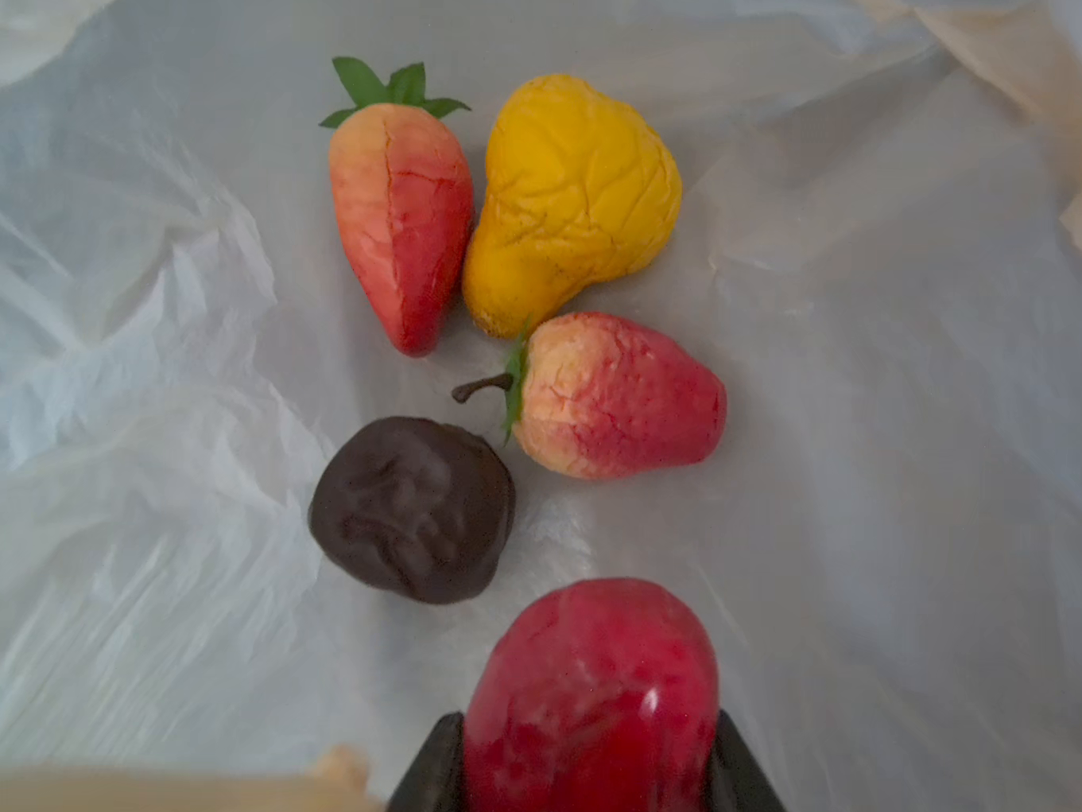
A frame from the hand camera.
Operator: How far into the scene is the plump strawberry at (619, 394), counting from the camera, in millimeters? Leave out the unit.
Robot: 162
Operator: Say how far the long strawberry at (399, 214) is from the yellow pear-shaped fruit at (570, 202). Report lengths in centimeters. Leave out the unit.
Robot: 5.3
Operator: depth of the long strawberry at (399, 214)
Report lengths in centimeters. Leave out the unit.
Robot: 16.5
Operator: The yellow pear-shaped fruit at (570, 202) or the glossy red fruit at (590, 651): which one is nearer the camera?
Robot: glossy red fruit
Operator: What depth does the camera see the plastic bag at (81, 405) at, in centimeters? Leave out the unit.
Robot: 21.0
